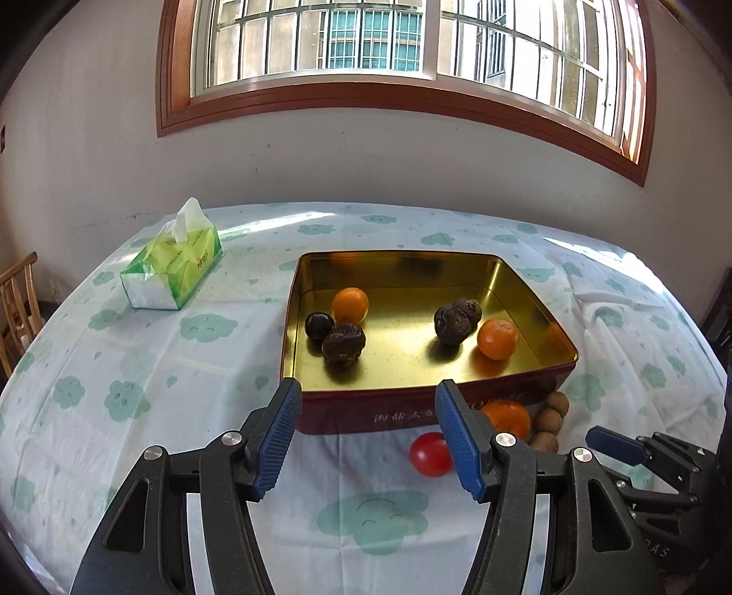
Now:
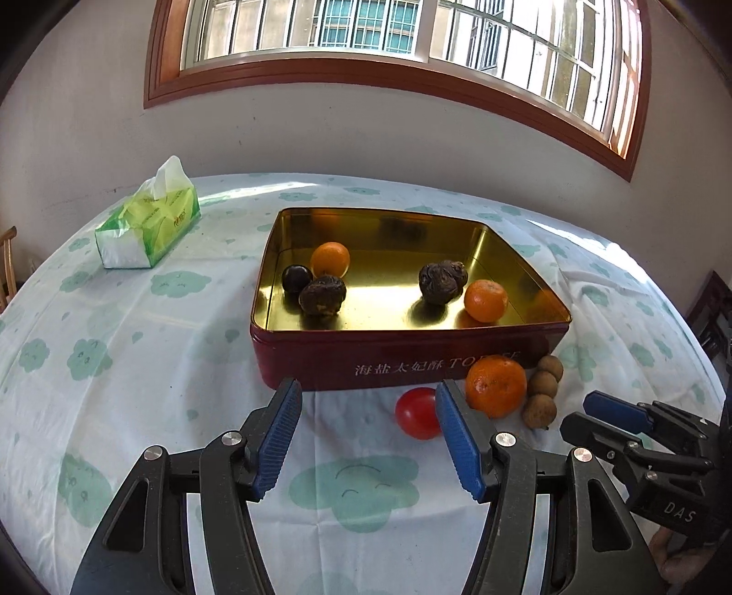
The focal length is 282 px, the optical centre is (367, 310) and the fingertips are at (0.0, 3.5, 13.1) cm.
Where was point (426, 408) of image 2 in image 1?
[437, 450]
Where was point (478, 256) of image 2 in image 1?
[492, 287]
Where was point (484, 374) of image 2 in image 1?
[490, 416]
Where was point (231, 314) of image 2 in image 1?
[259, 360]
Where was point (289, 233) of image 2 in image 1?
[310, 275]
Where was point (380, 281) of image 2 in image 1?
[398, 322]
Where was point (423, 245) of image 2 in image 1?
[440, 279]
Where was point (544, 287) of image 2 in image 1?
[553, 322]
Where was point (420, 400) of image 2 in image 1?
[432, 444]
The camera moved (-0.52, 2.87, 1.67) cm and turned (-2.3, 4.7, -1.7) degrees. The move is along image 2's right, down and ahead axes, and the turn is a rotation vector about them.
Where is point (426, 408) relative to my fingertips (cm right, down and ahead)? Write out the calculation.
Match in image 1: (437, 450)
Lens distortion: too large to triangulate
Depth ≈ 14.3 cm
Right of the camera ≈ 3.2 cm
Down from the camera ≈ 5.3 cm
From the fingertips = (right, down, depth) - fingertips = (3.2, 5.3, 14.3) - (0.0, 3.5, 13.1) = (3.2, 1.8, 1.2) cm
Would the fingertips close on that exact spot? no
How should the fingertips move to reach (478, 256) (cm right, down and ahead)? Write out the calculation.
Match in image 1: (492, 287)
Lens distortion: too large to triangulate
Depth ≈ 32.2 cm
Right of the camera ≈ 13.5 cm
Down from the camera ≈ -6.6 cm
From the fingertips = (right, down, depth) - fingertips = (13.5, -6.6, 32.2) - (0.0, 3.5, 13.1) = (13.5, -10.1, 19.1) cm
Would the fingertips close on that exact spot? no
